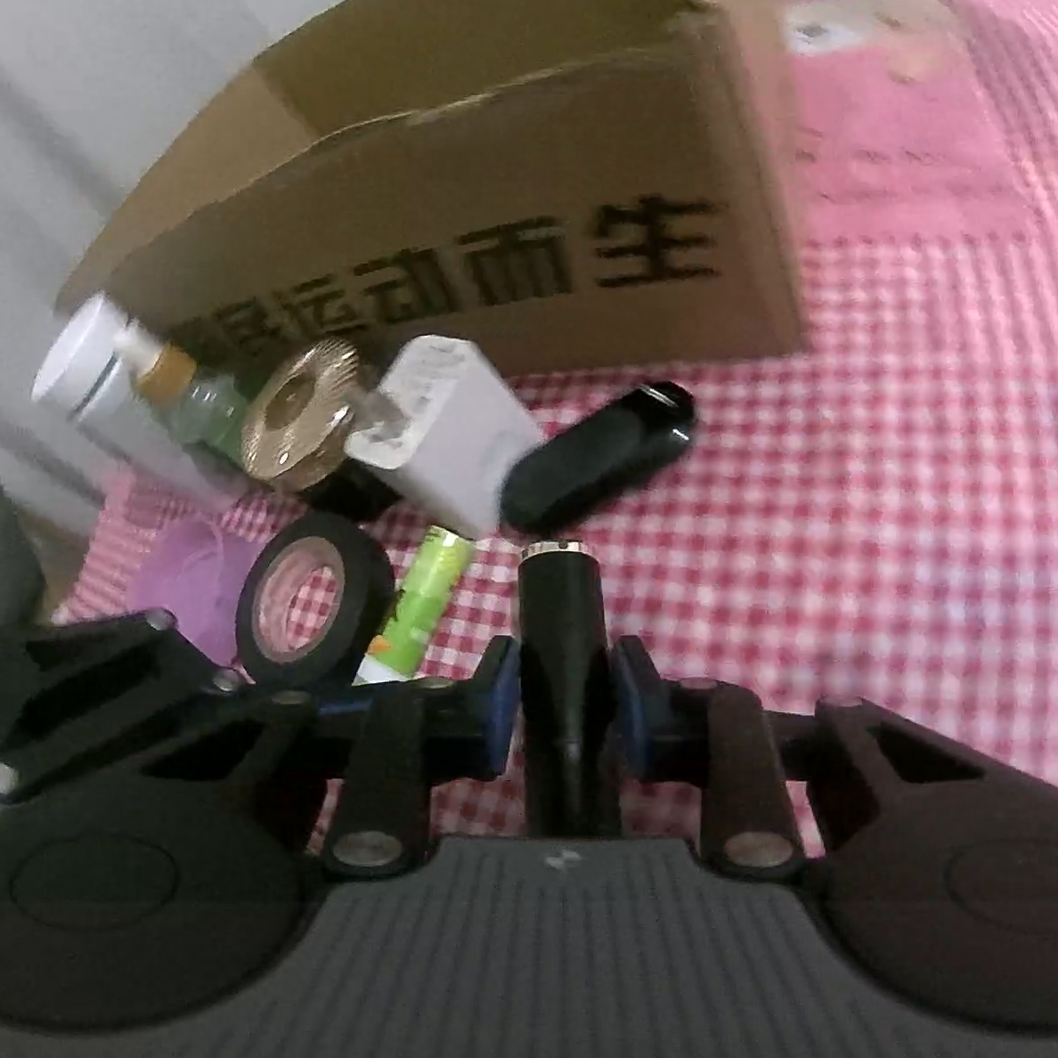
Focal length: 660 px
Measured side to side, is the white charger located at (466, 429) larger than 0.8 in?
yep
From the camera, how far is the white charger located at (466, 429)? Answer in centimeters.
18.9 cm
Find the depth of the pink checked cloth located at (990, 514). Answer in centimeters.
15.0 cm
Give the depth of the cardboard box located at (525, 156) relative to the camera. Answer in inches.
5.6 in
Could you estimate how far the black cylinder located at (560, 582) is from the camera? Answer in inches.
5.8 in
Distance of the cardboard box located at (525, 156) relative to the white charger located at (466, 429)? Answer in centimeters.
8.0 cm
